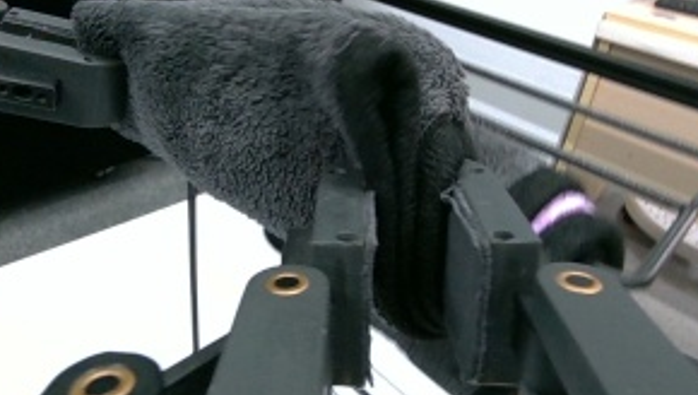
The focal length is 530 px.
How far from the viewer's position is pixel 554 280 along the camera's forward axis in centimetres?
7.0

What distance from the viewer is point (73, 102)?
16.4 cm

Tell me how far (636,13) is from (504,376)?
1359 millimetres

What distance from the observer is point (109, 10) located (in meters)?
0.165

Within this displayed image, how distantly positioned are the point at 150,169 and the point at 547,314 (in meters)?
1.854

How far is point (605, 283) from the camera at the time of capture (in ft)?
0.226

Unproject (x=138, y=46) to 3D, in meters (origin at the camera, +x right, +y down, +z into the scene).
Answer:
(-0.065, -0.046, 0.159)

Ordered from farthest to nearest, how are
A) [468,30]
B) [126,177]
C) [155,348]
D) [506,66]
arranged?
[126,177] > [506,66] > [468,30] > [155,348]

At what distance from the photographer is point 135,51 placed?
0.524ft

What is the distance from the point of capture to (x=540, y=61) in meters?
1.322

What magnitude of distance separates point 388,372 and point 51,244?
1296 millimetres

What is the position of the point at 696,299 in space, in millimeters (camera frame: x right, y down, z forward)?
(994, 291, 1489)

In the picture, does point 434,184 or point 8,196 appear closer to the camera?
point 434,184

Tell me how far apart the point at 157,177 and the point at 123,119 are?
1.673m

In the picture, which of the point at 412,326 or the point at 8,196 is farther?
the point at 8,196

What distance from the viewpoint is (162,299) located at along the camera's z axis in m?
0.455

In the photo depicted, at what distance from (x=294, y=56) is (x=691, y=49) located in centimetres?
123.4

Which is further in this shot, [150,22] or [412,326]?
[150,22]

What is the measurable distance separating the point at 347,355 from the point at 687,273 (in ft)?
6.007

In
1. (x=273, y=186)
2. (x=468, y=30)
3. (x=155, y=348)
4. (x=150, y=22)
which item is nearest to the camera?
(x=273, y=186)

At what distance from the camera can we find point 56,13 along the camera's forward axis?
1.166 metres

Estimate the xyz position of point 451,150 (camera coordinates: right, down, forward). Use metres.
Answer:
(0.019, -0.009, 0.098)

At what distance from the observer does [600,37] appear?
119.5 centimetres
